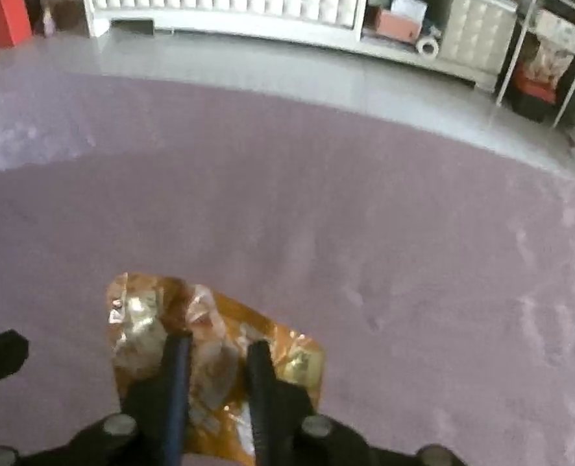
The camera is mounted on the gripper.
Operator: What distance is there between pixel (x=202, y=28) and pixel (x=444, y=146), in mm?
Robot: Approximately 1326mm.
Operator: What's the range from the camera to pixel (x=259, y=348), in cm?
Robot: Approximately 11.5cm.
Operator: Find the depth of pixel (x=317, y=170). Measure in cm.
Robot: Approximately 32.3cm.
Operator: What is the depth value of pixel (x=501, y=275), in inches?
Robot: Approximately 10.8in.
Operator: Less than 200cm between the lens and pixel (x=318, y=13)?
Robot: Yes.
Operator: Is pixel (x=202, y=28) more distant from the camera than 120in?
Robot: No.
